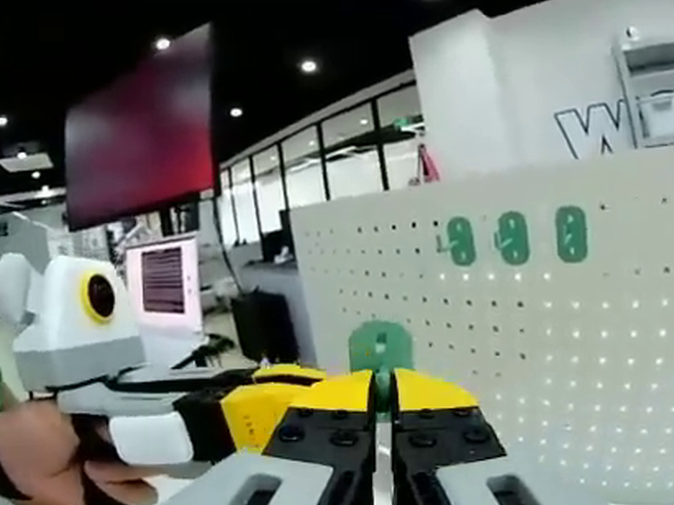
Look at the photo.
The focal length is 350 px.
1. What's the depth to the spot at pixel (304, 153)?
I'd estimate 509.2 cm.
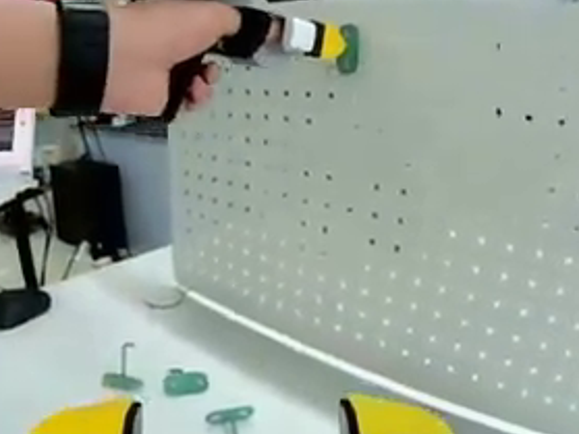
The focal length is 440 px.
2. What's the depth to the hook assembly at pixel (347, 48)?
I'd estimate 35.3 cm.
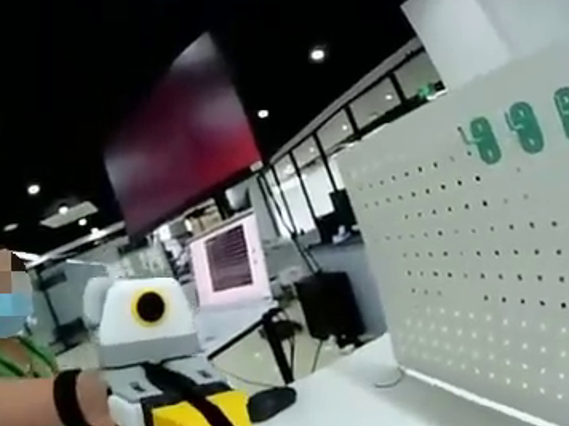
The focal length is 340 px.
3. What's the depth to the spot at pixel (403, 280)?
I'd estimate 46.3 cm.
